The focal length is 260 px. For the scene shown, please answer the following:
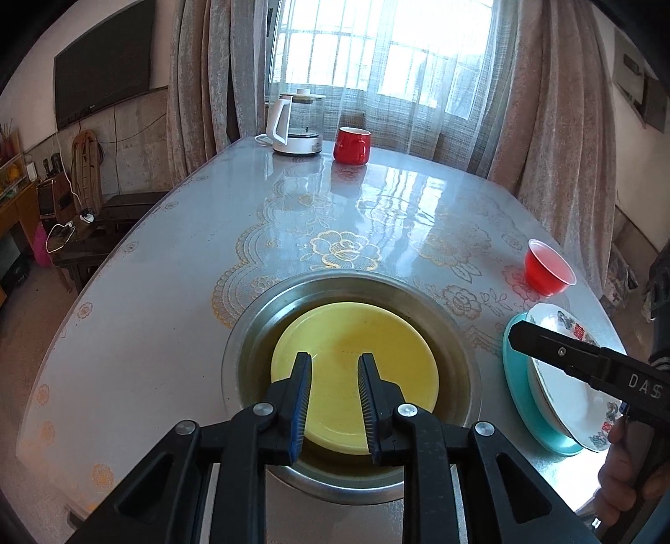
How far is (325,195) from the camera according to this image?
0.439 m

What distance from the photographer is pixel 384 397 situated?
8.8cm

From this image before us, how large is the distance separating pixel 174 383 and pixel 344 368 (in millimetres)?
146

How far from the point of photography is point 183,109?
776mm

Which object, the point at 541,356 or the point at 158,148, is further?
the point at 158,148

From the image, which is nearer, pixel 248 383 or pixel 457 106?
pixel 248 383

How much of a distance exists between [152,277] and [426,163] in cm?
81.7

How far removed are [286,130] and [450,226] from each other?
17.25 inches

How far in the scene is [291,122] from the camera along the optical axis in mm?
534

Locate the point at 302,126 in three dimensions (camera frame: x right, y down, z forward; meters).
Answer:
(-0.080, -0.431, 0.564)

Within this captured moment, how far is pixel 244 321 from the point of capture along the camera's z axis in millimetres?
169

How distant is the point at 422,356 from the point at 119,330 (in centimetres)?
29.0

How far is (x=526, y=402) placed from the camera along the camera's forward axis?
0.603 feet

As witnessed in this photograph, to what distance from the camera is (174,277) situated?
258 millimetres

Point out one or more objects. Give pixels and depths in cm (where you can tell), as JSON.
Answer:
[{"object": "teal plate", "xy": [517, 376], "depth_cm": 20.3}, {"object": "steel basin", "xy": [247, 339], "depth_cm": 16.3}, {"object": "yellow plate", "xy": [351, 368]}, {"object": "red mug", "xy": [351, 144], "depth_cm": 53.5}, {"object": "white kettle", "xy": [293, 126], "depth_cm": 55.1}]

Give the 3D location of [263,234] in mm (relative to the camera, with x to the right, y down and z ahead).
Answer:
(-94, -78, 332)

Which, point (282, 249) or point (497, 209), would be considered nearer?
point (282, 249)

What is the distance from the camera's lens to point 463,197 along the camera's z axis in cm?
56.3
